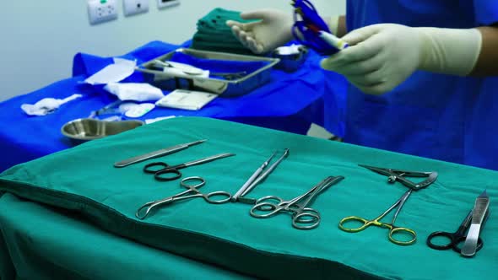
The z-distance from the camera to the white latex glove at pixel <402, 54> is 1.28 metres.
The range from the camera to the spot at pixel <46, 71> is 1.95 metres.
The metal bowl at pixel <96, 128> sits 1.50 metres from the camera.
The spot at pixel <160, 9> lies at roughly 2.25 metres from the camera.
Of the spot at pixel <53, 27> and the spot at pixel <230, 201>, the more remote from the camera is the spot at pixel <53, 27>.
